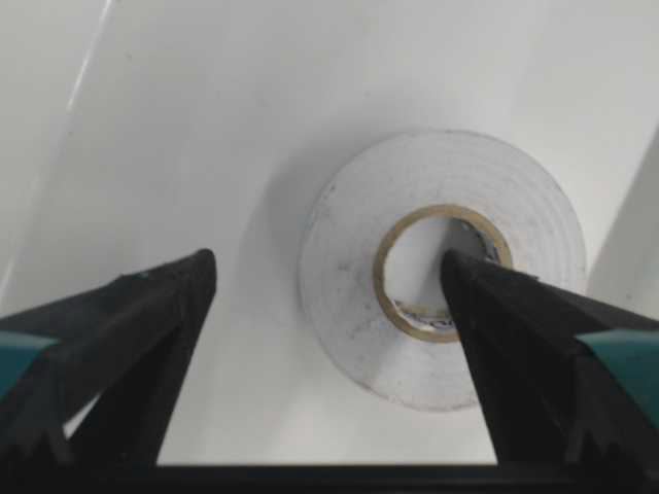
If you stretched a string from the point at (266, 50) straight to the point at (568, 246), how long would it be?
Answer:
9.8 cm
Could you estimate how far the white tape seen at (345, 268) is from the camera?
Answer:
17.0 cm
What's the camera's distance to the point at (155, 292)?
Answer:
12.5 cm
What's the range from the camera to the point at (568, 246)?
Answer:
16.9 cm
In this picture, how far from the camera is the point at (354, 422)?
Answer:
19.4 cm
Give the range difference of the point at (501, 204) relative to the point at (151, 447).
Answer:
4.0 cm
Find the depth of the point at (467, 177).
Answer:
16.7 cm
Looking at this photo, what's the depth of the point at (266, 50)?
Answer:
18.4 cm
